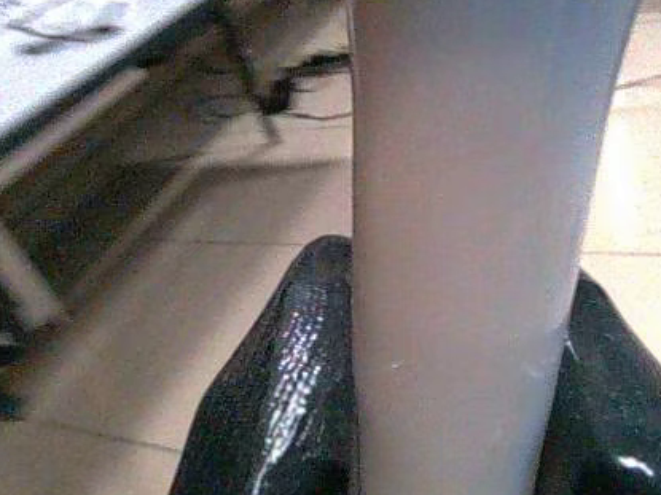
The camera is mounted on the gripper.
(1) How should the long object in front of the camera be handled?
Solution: Grip it evenly from both sides, firmly enough that its smooth surface doesn't slip.
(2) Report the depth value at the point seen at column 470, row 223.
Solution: 5.5 cm
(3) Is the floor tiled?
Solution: Yes, it is.
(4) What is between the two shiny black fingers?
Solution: A long, pale, smooth object.
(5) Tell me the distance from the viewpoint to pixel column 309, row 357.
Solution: 6.2 cm
